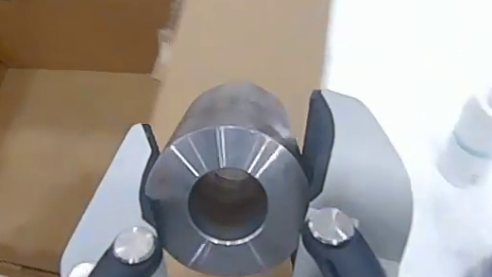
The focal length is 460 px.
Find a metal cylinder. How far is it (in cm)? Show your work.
Position in the image: (228, 185)
Endpoints: (154, 204), (299, 161)
Size in pixels = sqrt((299 - 154)^2 + (204 - 161)^2) = 151 px
Real size: about 3.5 cm
Distance = focal length * real size / size in pixels = 460 * 3.5 / 151 = 10.7 cm
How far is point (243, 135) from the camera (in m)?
0.104
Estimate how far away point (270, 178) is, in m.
0.106
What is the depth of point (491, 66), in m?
0.398
